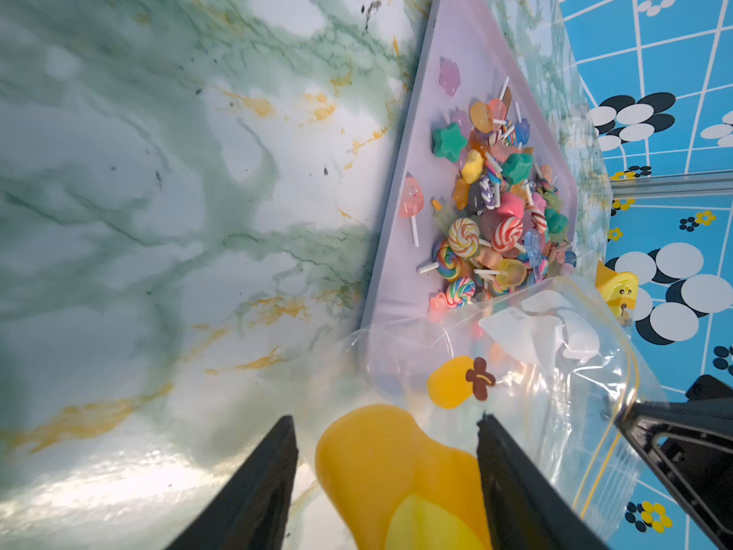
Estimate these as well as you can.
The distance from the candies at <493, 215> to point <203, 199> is 19.4 cm.
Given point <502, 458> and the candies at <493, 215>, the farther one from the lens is the candies at <493, 215>.
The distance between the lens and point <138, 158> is 10.7 cm.
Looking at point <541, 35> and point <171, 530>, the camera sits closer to point <171, 530>.
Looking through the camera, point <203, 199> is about 12.2 cm away.
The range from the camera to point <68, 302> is 10.1 cm.
